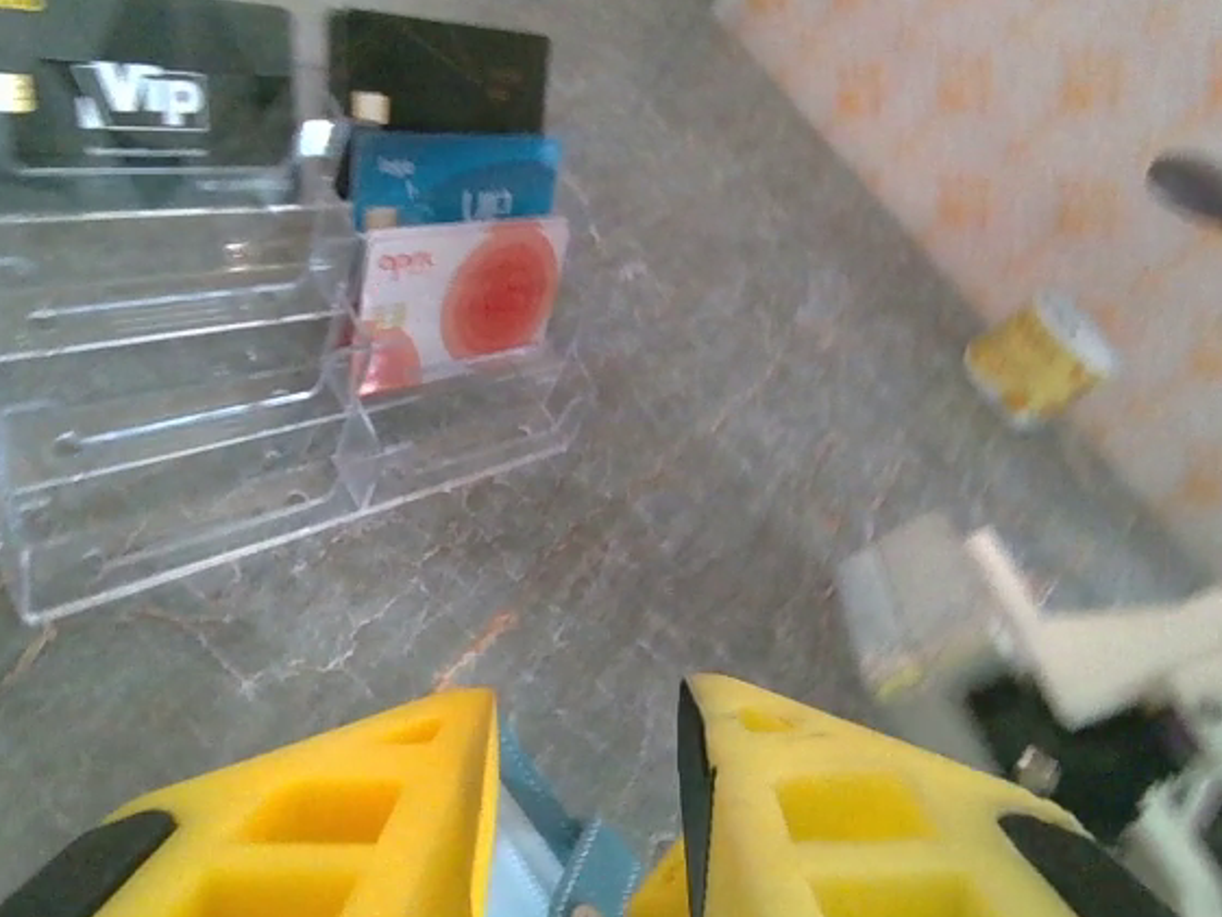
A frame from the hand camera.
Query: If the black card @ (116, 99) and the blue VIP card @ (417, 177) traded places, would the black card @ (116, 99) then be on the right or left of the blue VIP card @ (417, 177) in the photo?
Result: right
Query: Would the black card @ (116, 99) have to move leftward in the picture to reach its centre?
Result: no
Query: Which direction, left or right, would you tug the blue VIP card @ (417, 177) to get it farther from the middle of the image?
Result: left
